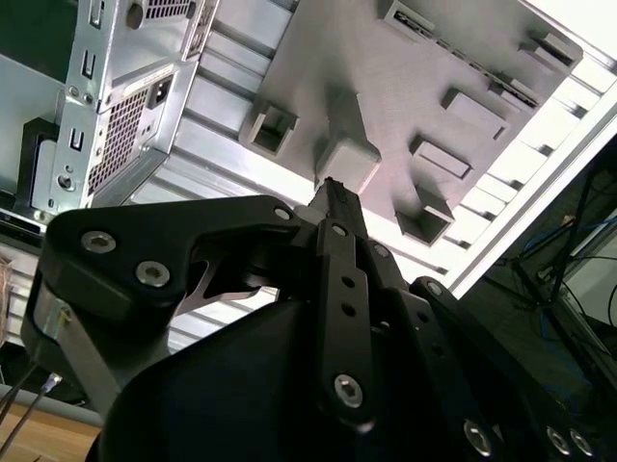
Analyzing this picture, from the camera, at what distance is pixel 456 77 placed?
313 mm

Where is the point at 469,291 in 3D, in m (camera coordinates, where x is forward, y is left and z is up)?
(1.463, -0.626, -0.241)

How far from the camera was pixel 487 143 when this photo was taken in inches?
13.41

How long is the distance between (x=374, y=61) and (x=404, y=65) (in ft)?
0.082

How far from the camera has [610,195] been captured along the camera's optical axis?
1.221 meters

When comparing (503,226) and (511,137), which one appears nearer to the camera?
(511,137)

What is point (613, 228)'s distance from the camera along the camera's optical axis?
118.2 centimetres

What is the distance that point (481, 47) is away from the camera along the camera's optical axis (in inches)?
11.87

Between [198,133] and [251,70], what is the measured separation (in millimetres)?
77

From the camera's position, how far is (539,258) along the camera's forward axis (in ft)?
4.453

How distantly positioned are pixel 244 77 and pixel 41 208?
0.634 ft

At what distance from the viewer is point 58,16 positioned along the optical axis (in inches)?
11.46

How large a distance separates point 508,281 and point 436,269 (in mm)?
1100

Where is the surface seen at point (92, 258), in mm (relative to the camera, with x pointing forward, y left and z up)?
(72, 41, -6)

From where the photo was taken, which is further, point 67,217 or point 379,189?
point 379,189

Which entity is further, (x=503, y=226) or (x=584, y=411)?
(x=584, y=411)

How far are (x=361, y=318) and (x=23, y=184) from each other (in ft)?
0.664

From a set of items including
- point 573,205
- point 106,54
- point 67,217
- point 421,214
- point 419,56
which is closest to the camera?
point 67,217

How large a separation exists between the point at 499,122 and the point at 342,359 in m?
0.316

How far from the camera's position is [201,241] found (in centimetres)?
9.2

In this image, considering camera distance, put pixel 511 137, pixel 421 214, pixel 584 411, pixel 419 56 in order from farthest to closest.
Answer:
pixel 584 411, pixel 421 214, pixel 511 137, pixel 419 56

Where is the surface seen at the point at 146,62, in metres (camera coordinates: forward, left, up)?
(0.205, 0.087, 0.090)

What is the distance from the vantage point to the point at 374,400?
0.065 meters
